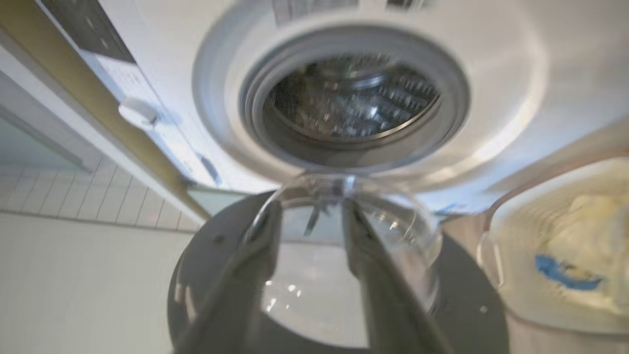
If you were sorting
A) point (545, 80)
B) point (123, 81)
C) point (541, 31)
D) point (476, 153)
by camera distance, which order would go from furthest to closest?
1. point (476, 153)
2. point (123, 81)
3. point (545, 80)
4. point (541, 31)

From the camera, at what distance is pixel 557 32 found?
0.683ft

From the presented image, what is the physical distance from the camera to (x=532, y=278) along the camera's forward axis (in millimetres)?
423

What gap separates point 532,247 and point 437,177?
0.715 ft

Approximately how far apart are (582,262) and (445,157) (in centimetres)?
32.1

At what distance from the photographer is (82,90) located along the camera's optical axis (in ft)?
1.112

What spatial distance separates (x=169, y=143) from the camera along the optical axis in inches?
18.09

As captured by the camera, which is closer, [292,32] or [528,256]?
[292,32]

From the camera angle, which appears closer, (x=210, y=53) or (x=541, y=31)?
(x=541, y=31)

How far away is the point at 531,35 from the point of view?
0.217m

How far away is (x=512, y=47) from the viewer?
23.4 cm

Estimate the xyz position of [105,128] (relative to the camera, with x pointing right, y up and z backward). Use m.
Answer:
(-0.346, 0.078, -0.389)

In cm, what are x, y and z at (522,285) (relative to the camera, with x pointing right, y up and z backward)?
(37.4, -19.9, -42.0)

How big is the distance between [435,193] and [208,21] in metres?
0.525

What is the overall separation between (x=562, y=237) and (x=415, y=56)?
47.0cm

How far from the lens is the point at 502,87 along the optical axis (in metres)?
0.279

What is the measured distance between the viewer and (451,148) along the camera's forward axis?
0.396 meters

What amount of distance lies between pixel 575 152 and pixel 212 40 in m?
0.513

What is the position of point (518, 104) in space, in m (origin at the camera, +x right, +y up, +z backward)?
(0.258, 0.090, -0.298)

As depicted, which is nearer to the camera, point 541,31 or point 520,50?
point 541,31

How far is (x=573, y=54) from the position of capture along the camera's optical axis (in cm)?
22.2

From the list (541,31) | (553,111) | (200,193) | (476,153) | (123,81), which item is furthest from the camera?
(200,193)

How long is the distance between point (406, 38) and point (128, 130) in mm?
468
